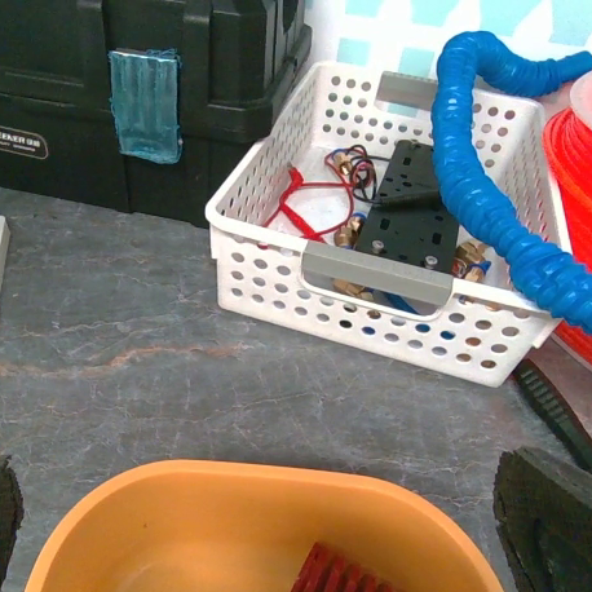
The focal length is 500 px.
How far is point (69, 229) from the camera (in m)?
0.401
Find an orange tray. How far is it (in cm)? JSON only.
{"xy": [177, 539], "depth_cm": 22.2}
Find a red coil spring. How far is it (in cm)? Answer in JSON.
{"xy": [335, 588], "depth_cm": 20.2}
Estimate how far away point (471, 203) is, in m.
0.275
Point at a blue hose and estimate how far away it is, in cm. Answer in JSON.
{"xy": [547, 274], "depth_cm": 23.3}
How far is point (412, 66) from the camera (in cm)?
47.0
